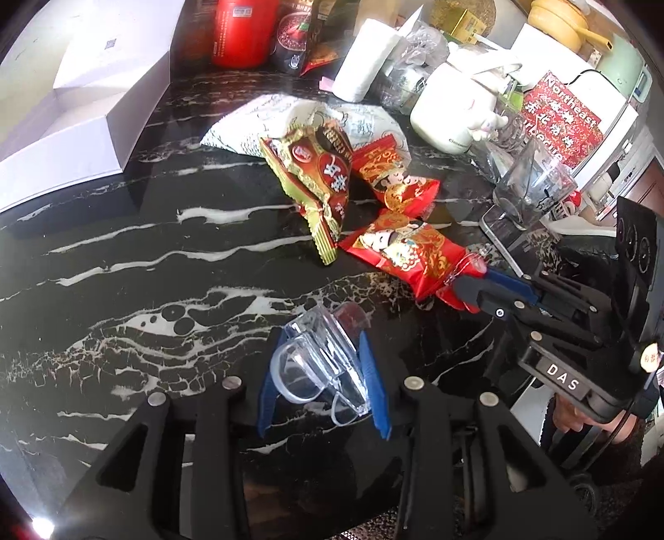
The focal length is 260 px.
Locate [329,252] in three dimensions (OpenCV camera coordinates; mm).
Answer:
(4, -8, 159)

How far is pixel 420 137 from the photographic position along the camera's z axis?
12.38 inches

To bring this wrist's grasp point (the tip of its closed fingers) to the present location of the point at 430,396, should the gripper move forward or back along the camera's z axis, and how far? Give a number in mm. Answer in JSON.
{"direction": "back", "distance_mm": 63}

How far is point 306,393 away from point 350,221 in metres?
0.126

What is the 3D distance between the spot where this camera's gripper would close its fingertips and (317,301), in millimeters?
25

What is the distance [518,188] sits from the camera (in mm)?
271

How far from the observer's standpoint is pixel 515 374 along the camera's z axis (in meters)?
0.158

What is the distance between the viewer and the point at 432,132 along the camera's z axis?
0.283 meters

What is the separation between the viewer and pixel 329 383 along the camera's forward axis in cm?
12.0

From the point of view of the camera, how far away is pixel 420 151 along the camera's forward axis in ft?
0.945

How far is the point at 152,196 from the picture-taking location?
0.157 m

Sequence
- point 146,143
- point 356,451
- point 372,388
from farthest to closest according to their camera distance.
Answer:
point 146,143, point 356,451, point 372,388

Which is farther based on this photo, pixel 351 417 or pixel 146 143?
pixel 146 143

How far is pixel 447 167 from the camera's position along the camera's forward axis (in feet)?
0.951

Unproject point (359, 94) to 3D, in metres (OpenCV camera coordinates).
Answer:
(0.052, -0.252, 0.310)

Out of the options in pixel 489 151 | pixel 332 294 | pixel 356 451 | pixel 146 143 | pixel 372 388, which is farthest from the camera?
pixel 489 151

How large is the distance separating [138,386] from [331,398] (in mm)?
106

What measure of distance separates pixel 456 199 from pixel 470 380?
0.638 ft

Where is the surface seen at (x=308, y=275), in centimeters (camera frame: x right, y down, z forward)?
(-1.0, 0.6, 15.8)

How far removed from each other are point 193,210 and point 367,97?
1.121ft

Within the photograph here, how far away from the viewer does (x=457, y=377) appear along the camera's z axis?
0.480 feet

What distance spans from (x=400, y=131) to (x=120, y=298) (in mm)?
262

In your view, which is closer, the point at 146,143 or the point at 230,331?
the point at 230,331

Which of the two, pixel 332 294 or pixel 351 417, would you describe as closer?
pixel 351 417

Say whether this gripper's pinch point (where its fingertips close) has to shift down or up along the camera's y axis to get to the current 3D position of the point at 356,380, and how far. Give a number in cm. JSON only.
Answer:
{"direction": "down", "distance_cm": 2.2}

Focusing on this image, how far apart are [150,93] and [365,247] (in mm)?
294

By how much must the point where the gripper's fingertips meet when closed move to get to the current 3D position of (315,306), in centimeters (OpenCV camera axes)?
(-0.4, -1.3, 0.8)
